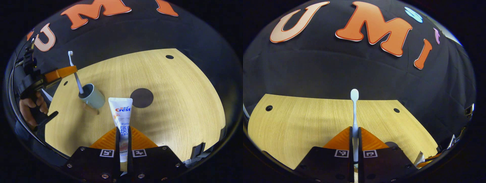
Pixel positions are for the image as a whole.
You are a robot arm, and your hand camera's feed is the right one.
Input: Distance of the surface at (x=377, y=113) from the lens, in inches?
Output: approx. 19.0in
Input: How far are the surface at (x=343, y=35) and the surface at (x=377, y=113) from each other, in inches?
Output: approx. 20.1in
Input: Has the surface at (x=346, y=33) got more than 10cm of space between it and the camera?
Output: yes
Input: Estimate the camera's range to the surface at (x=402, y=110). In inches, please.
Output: approx. 23.8in
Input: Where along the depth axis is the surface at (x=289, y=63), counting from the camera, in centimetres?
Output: approx. 23.2cm
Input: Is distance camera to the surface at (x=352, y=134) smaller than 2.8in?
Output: no
